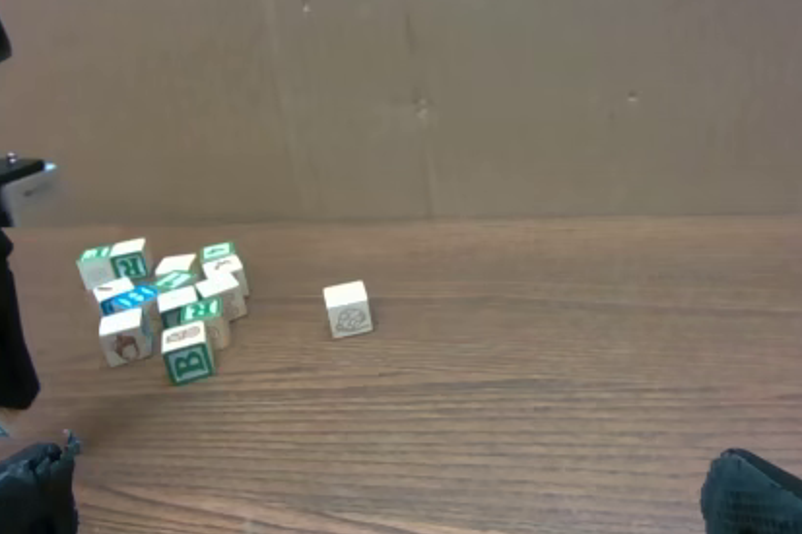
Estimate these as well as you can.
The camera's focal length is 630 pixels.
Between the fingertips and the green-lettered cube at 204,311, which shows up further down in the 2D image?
the fingertips

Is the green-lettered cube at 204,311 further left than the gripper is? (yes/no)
yes

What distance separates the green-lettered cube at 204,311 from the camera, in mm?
~475 millimeters

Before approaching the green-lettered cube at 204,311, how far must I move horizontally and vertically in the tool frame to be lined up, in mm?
left: 153 millimeters; down: 170 millimeters

